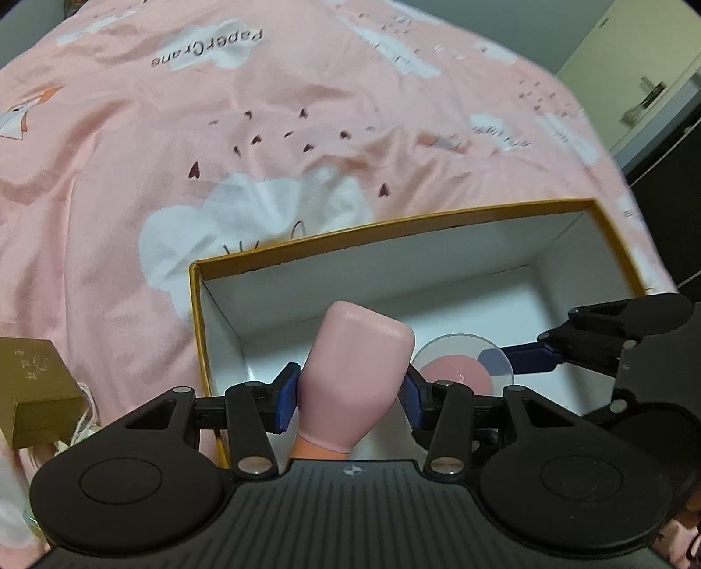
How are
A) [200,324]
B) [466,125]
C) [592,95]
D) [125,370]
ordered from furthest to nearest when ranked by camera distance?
[592,95] → [466,125] → [125,370] → [200,324]

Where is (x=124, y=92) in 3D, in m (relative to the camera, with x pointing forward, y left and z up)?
(0.256, 0.266, 0.233)

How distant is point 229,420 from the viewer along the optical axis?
3.08 inches

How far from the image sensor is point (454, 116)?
0.467 meters

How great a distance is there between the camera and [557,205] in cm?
20.7

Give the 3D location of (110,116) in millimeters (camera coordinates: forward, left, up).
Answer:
(227, 247, 178)

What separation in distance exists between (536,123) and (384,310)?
0.700 meters

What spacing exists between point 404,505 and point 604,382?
28.4 cm

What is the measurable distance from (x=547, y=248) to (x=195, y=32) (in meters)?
0.538

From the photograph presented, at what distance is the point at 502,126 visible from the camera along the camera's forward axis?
527 millimetres

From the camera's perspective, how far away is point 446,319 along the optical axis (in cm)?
26.0

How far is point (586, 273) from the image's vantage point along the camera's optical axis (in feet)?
0.766

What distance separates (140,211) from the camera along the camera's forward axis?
199 mm

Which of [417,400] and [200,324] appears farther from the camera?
[200,324]

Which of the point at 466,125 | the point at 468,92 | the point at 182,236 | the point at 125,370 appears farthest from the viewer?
the point at 468,92

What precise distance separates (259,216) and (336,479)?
0.216 metres

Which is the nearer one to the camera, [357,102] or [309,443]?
[309,443]

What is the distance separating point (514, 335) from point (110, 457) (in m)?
0.300

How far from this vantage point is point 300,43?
35.1 cm

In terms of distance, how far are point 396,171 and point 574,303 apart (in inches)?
8.29

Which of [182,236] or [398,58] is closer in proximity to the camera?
[182,236]

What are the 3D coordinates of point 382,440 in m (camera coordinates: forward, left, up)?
(0.225, -0.022, -0.110)

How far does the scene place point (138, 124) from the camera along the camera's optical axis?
217mm
